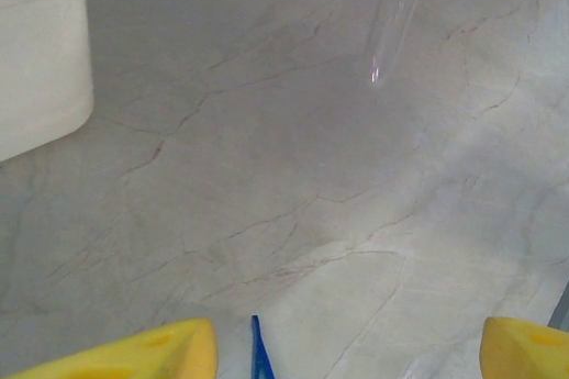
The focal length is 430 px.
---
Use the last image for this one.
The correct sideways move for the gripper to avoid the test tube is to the left.
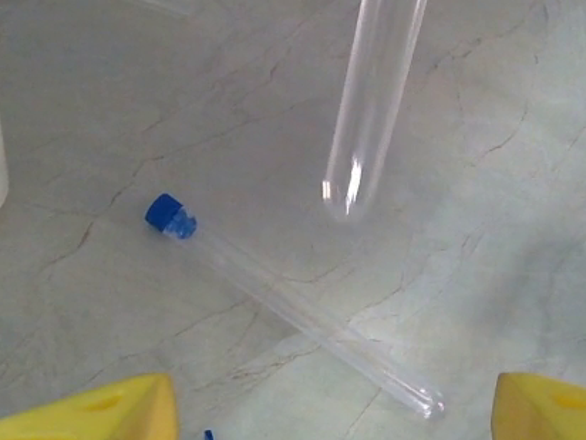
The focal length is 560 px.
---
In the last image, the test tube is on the left.
